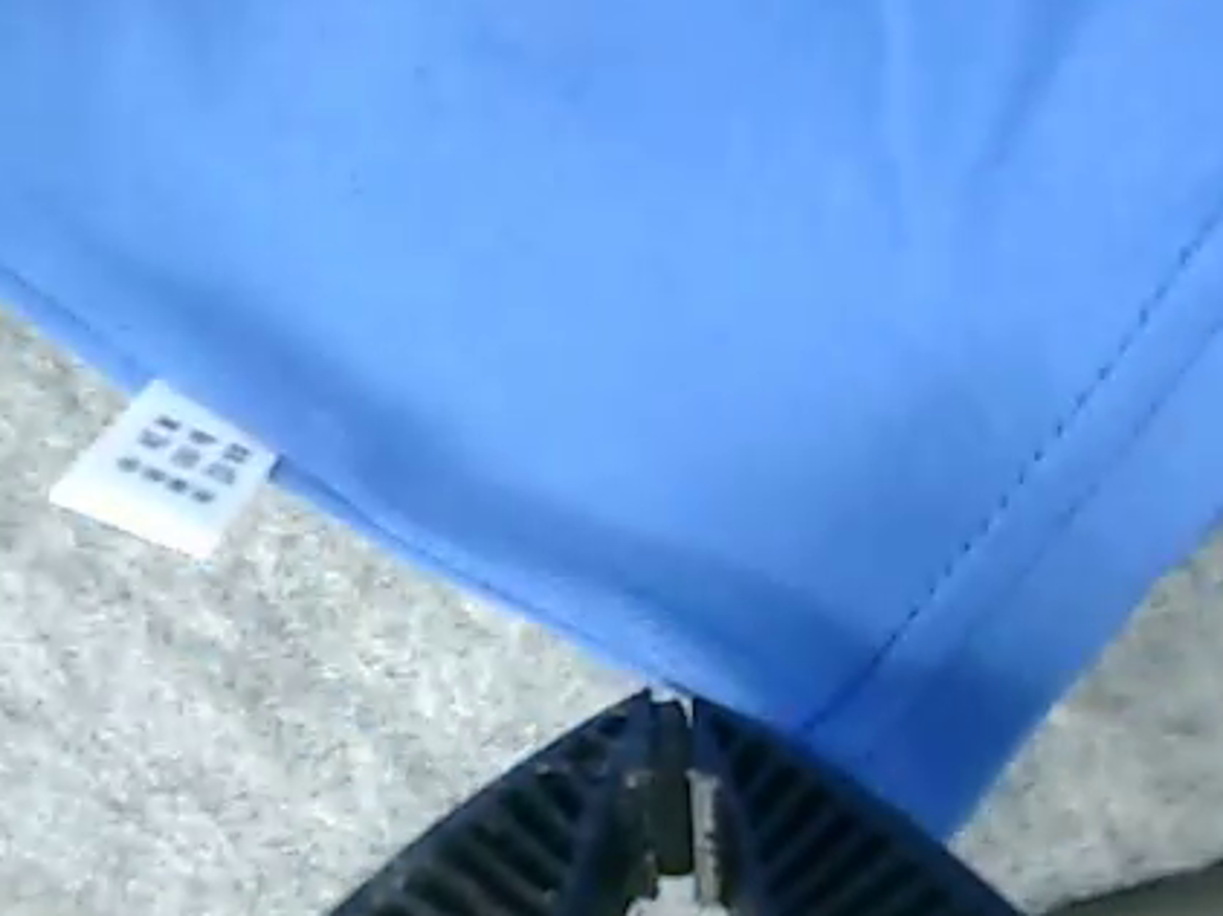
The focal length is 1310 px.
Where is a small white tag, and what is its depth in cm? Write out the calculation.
Position in the image: (172, 473)
Opposite edges: (102, 437), (232, 520)
Size in the image = √((232 − 102)² + (520 − 437)²) = 154 px
Actual size ≈ 1.7 cm
Distance = focal length × actual size / size in the image = 1310 × 1.7 / 154 = 14.5 cm
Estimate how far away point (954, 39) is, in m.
0.125
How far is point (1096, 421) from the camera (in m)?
0.141
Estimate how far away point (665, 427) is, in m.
0.153
